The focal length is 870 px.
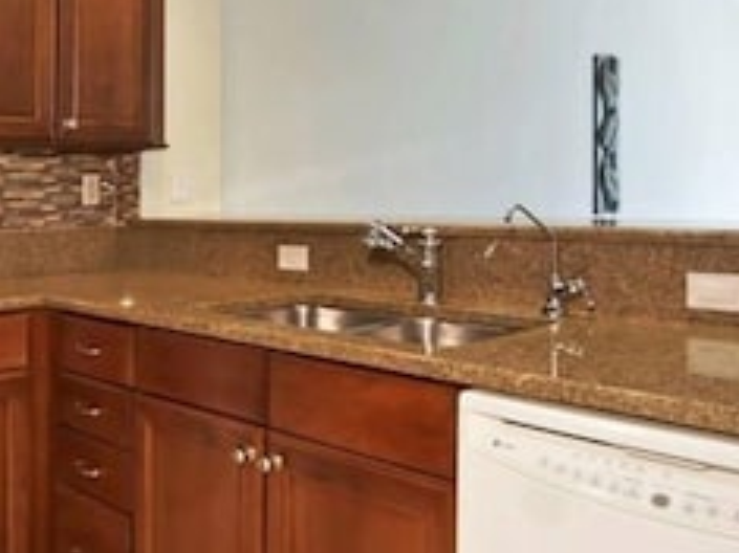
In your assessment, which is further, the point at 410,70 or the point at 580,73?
the point at 580,73

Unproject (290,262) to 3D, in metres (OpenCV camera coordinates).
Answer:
(-0.25, -0.05, 2.57)

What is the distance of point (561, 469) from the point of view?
135 centimetres

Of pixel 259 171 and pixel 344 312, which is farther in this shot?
pixel 259 171

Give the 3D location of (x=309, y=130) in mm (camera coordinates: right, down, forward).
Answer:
(-269, -629, 3645)

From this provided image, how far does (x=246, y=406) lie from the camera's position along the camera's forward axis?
1827 millimetres

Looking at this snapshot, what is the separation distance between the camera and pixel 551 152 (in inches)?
198

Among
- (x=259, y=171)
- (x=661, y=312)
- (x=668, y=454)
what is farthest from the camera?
(x=259, y=171)

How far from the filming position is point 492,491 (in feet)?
4.71

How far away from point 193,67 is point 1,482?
1593 millimetres

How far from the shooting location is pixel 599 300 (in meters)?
2.03

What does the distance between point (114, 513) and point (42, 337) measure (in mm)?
510

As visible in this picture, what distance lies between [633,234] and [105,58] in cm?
171

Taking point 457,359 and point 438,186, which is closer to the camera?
point 457,359

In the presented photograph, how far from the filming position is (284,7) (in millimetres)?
3490

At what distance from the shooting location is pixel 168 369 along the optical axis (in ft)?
6.56

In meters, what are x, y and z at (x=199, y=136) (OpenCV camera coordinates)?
(-0.65, -0.53, 3.17)

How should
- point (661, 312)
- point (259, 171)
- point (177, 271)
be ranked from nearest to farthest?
point (661, 312)
point (177, 271)
point (259, 171)

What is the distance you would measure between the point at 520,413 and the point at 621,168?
14.9 ft

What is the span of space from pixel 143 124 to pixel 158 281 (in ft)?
1.86

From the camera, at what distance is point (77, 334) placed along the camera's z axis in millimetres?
2233

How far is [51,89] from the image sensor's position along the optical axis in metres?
2.57

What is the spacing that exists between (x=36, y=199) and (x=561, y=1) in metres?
3.38
